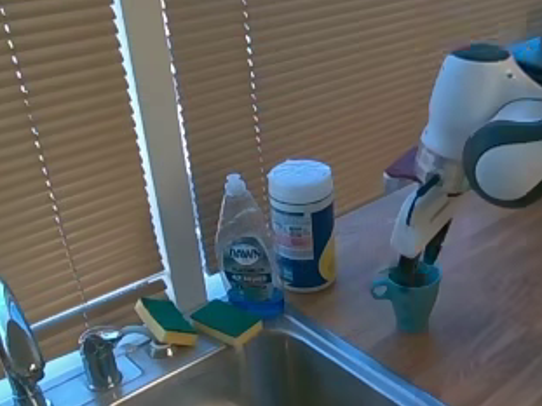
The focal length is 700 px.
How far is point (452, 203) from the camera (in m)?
0.946
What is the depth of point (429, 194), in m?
0.881
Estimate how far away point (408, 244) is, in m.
0.886
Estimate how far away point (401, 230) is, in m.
0.883
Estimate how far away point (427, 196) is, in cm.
87.8
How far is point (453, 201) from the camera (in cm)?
95.1
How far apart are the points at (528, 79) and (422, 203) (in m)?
0.191
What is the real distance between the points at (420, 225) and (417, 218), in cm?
1.0
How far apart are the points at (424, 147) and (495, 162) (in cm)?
16.0
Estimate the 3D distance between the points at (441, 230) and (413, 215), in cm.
17.0
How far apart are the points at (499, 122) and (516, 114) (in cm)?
3.1
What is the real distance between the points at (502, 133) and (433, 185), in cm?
15.4
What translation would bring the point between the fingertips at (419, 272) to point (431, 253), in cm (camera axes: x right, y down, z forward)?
2.0, -2.8, 2.2
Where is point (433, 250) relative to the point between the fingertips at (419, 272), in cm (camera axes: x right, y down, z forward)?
2.2, -3.3, 1.7
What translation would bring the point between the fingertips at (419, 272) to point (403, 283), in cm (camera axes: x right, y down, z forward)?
-2.6, 1.3, -4.1
